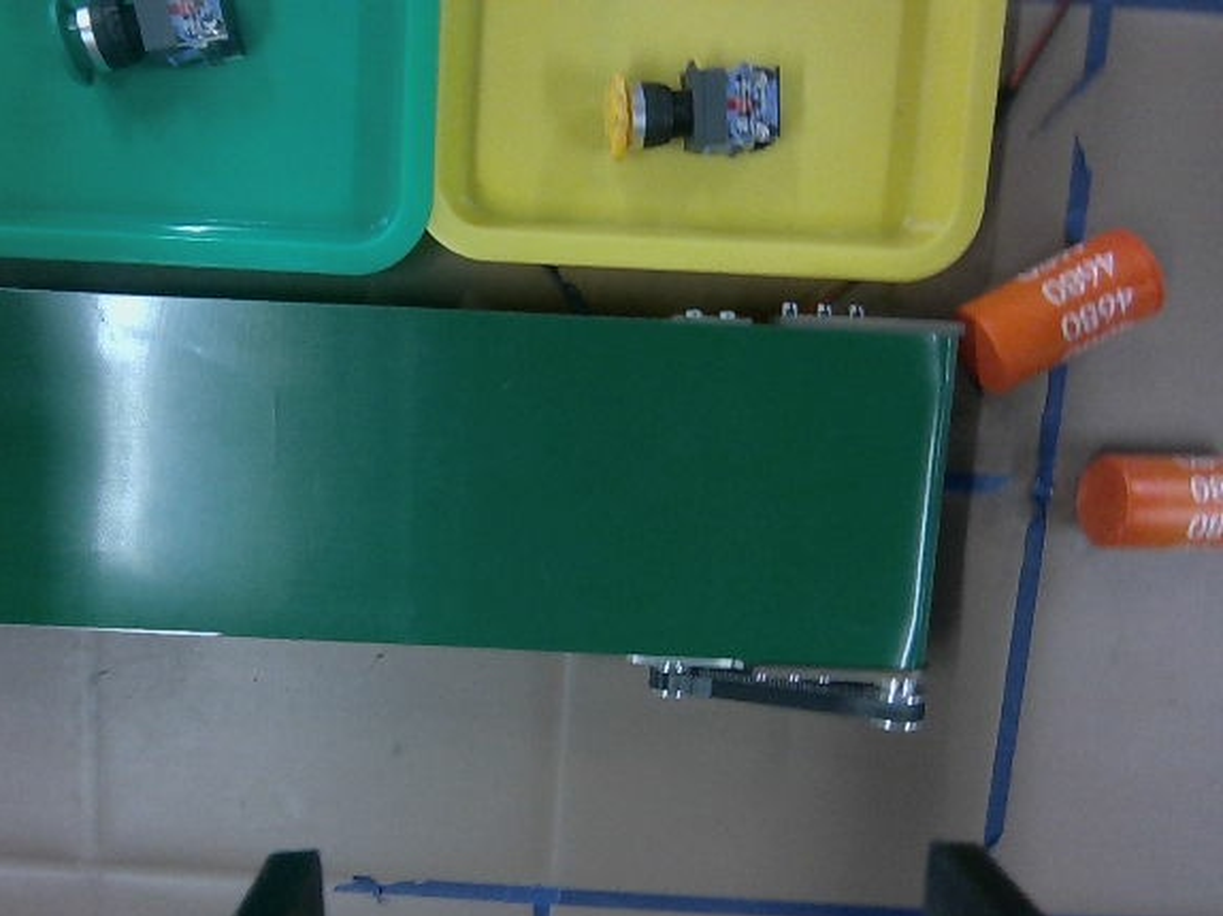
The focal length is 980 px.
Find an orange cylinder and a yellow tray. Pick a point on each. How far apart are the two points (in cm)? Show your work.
Orange cylinder: pixel (1102, 286), depth ≈ 43.8 cm
Yellow tray: pixel (870, 186), depth ≈ 47.5 cm
Offset in the image plane ≈ 10.8 cm
Depth offset = 47.5 - 43.8 = 3.7 cm
Total distance = √(offset in the image plane² + depth offset²) = √(10.8² + 3.7²) = 11.4 cm
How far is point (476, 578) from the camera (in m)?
0.433
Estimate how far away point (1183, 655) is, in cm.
51.0
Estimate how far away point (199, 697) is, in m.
0.517
